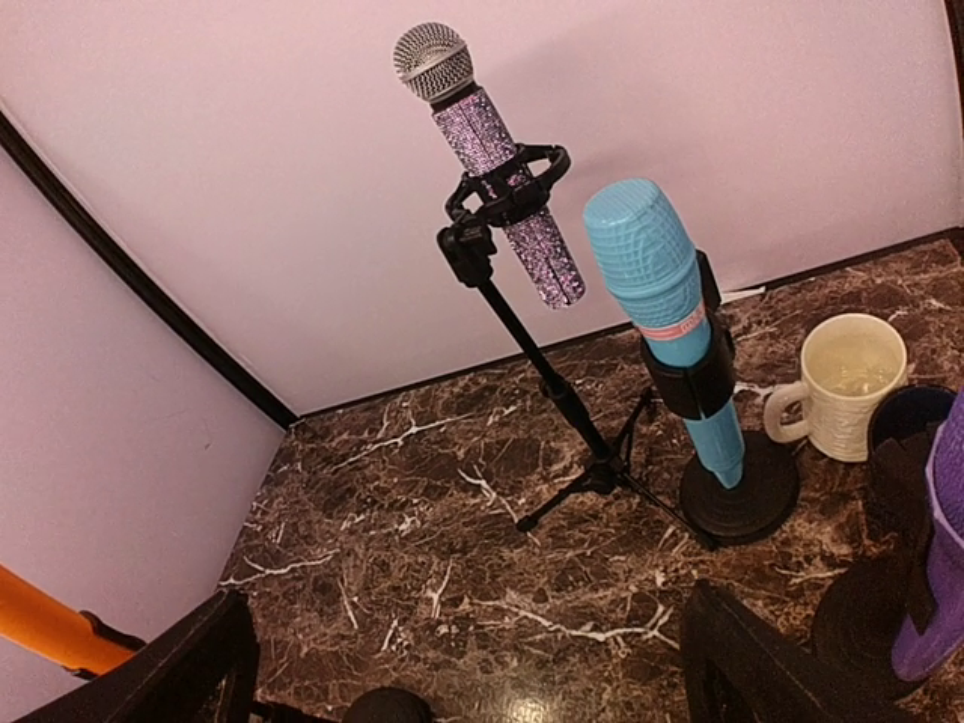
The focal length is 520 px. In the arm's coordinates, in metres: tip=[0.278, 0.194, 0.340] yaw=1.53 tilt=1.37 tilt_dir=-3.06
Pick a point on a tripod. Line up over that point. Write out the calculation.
Tripod: at (467, 244)
Where the gripper would land: below the image
Error right in the image ≈ -0.022 m
Error up in the image ≈ 0.244 m
Image right, in the arm's axes = (cos(yaw), sin(yaw)) = (cos(1.53), sin(1.53)) = (0.041, 0.999)
Image up, in the arm's axes = (-sin(yaw), cos(yaw)) = (-0.999, 0.041)
Move = error right × image right + error up × image up = -0.022 × (0.041, 0.999) + 0.244 × (-0.999, 0.041) = (-0.245, -0.012) m
Goal = tip + move = (0.278, 0.194) + (-0.245, -0.012) = (0.033, 0.182) m
Distance to move = √((-0.245)² + (-0.012)²) = 0.245 m
Lined up already (within 0.02 m)? 0.245 ≥ 0.02, so no
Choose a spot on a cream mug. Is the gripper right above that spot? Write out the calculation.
Cream mug: at (854, 354)
Where the gripper would land: below the image
Error right in the image ≈ 0.217 m
Error up in the image ≈ 0.243 m
Image right, in the arm's axes = (cos(yaw), sin(yaw)) = (cos(1.53), sin(1.53)) = (0.041, 0.999)
Image up, in the arm's axes = (-sin(yaw), cos(yaw)) = (-0.999, 0.041)
Move = error right × image right + error up × image up = 0.217 × (0.041, 0.999) + 0.243 × (-0.999, 0.041) = (-0.234, 0.227) m
Goal = tip + move = (0.278, 0.194) + (-0.234, 0.227) = (0.044, 0.421) m
Distance to move = √((-0.234)² + 0.227²) = 0.326 m
Lined up (within 0.02 m)? 0.326 ≥ 0.02, so no
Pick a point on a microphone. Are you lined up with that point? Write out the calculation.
Microphone: at (433, 61)
Where the gripper would land: below the image
Error right in the image ≈ 0.015 m
Error up in the image ≈ 0.305 m
Image right, in the arm's axes = (cos(yaw), sin(yaw)) = (cos(1.53), sin(1.53)) = (0.041, 0.999)
Image up, in the arm's axes = (-sin(yaw), cos(yaw)) = (-0.999, 0.041)
Move = error right × image right + error up × image up = 0.015 × (0.041, 0.999) + 0.305 × (-0.999, 0.041) = (-0.304, 0.027) m
Goal = tip + move = (0.278, 0.194) + (-0.304, 0.027) = (-0.026, 0.221) m
Distance to move = √((-0.304)² + 0.027²) = 0.305 m
Lined up (within 0.02 m)? 0.305 ≥ 0.02, so no
